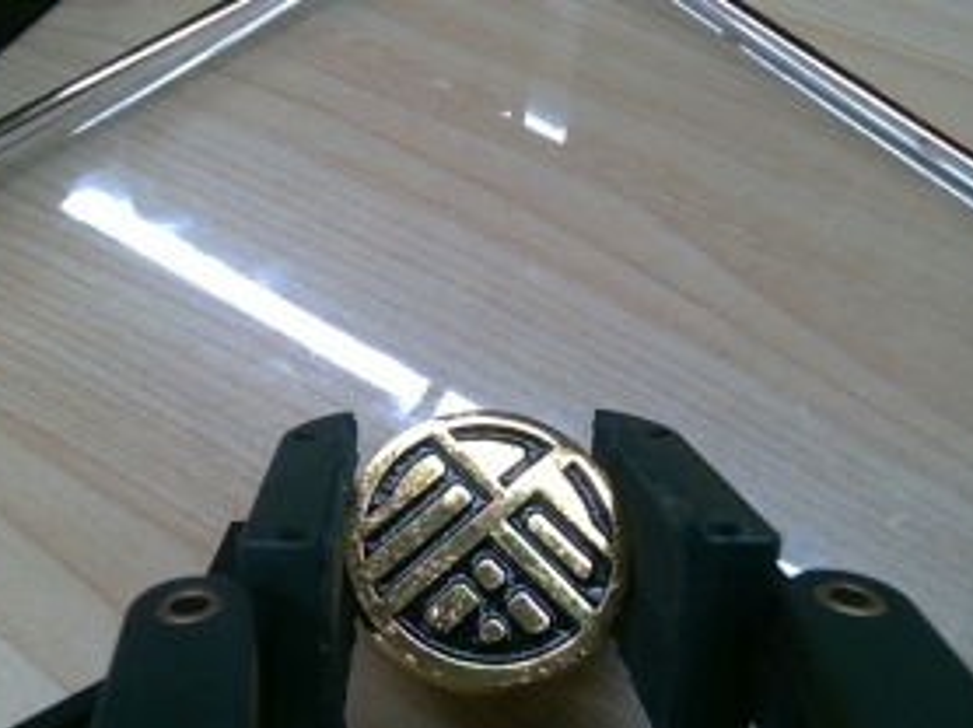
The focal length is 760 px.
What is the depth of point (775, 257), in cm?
13.9
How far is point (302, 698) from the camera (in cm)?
7.1
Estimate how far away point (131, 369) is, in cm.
13.1
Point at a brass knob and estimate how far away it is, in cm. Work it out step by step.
Position in the image: (488, 568)
Edges: (486, 414), (486, 687)
Span in pixels = 687 - 414 = 273 px
Actual span ≈ 3.0 cm
Depth = focal length · actual span / span in pixels = 760 · 3.0 / 273 = 8.4 cm
